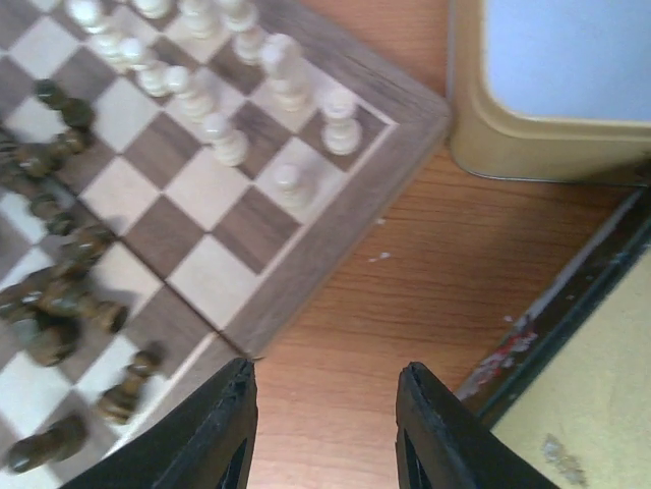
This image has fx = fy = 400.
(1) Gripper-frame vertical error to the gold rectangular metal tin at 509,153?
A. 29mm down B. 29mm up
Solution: B
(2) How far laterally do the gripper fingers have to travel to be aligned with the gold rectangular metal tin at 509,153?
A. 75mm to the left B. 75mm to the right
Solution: B
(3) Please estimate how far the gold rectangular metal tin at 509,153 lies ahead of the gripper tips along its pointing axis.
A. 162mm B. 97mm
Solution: B
